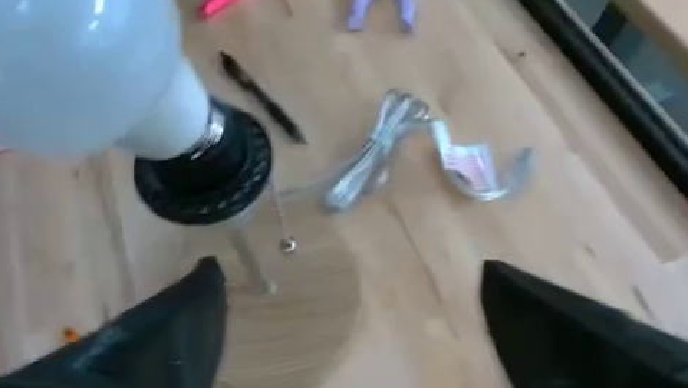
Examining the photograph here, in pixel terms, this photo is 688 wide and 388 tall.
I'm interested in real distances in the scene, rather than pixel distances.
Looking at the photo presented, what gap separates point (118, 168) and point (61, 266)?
0.09 meters

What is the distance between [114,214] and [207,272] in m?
0.31

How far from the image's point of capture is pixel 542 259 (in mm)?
352

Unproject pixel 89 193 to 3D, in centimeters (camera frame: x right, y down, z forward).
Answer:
(-20.8, -0.1, 36.8)

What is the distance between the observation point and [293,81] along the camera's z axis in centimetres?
42.2

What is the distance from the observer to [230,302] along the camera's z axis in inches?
11.95

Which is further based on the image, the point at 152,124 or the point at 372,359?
the point at 372,359

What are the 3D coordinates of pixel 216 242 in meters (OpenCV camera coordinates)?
(-0.098, 0.037, 0.351)

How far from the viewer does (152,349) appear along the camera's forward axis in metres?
0.07

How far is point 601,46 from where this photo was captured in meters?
0.43

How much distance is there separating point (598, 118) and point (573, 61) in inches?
2.35

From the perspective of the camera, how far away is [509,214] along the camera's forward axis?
1.207 feet

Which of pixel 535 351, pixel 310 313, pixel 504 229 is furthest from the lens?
pixel 504 229

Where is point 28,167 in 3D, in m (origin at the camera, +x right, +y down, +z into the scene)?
(-0.267, -0.023, 0.376)

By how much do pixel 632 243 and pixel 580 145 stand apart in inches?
3.42

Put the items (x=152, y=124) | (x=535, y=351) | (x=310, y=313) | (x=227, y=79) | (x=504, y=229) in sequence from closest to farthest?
(x=535, y=351)
(x=152, y=124)
(x=310, y=313)
(x=504, y=229)
(x=227, y=79)

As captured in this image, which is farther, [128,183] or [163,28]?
[128,183]

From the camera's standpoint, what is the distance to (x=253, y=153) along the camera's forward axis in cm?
16.4

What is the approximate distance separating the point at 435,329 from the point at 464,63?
0.24 m

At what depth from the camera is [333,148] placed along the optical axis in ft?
1.28

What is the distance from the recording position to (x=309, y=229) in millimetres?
326

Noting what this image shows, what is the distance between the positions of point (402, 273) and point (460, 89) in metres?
0.18

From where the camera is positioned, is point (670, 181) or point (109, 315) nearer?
point (109, 315)
